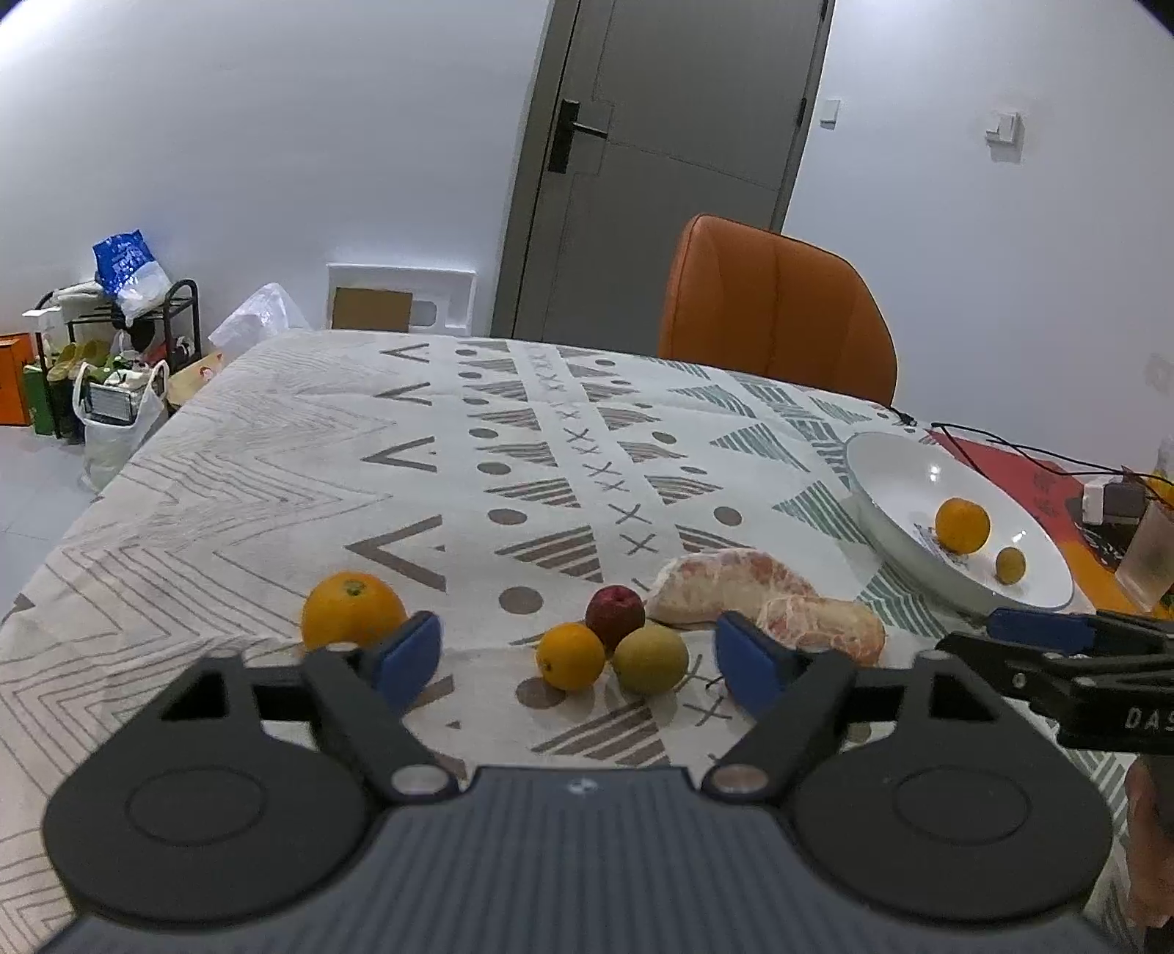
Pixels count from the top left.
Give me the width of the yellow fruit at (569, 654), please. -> ~2.5 centimeters.
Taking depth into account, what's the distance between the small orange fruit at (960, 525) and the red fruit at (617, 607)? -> ~26.9 centimeters.
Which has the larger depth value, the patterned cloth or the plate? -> The plate.
